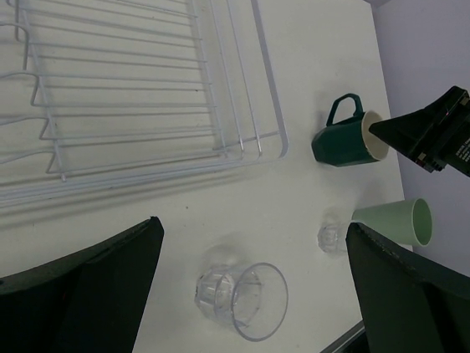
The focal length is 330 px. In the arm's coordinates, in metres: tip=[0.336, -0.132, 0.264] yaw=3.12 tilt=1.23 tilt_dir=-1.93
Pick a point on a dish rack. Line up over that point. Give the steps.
Dish rack: pixel (135, 85)
Where the gripper would land: (94, 242)
Error right in the picture ≈ 0.021 m
Error up in the picture ≈ 0.180 m
Picture right, in the arm's axes = (cos(yaw), sin(yaw)) = (cos(3.12), sin(3.12)) = (-1.000, 0.022)
Picture up, in the arm's axes = (-sin(yaw), cos(yaw)) = (-0.022, -1.000)
Move = error right × picture right + error up × picture up = 0.021 × (-1.000, 0.022) + 0.180 × (-0.022, -1.000) = (-0.025, -0.180) m
Goal = tip + move = (0.336, -0.132) + (-0.025, -0.180) = (0.311, -0.312) m
Distance to move = √((-0.025)² + (-0.180)²) = 0.182 m
Lined up already (within 0.02 m)? 0.182 ≥ 0.02, so no
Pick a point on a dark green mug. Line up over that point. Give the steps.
Dark green mug: pixel (344, 144)
Where the gripper would land: (94, 242)
Error right in the picture ≈ 0.336 m
Error up in the picture ≈ 0.168 m
Picture right, in the arm's axes = (cos(yaw), sin(yaw)) = (cos(3.12), sin(3.12)) = (-1.000, 0.022)
Picture up, in the arm's axes = (-sin(yaw), cos(yaw)) = (-0.022, -1.000)
Move = error right × picture right + error up × picture up = 0.336 × (-1.000, 0.022) + 0.168 × (-0.022, -1.000) = (-0.340, -0.161) m
Goal = tip + move = (0.336, -0.132) + (-0.340, -0.161) = (-0.004, -0.293) m
Distance to move = √((-0.340)² + (-0.161)²) = 0.376 m
Lined up already (within 0.02 m)? 0.376 ≥ 0.02, so no
